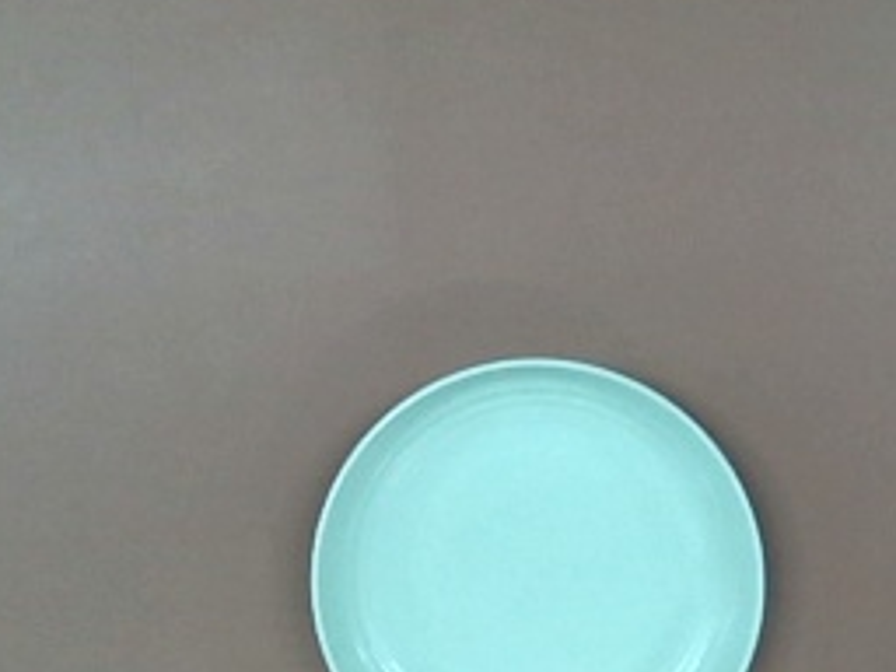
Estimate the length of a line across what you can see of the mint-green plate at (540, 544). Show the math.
Real span ~ 19.7 cm
Edges: (313, 582), (761, 582)
Apparent span = 761 - 313 = 448 px
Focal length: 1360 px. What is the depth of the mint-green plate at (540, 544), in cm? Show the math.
Depth = focal length * real span / apparent span = 1360 * 19.7 / 448 = 59.8 cm
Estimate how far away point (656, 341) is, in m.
0.61
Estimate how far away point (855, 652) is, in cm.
61.5
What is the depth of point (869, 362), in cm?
60.7
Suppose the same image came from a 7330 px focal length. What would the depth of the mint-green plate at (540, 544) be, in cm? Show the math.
Depth = focal length * real span / apparent span = 7330 * 19.7 / 448 = 322.3 cm
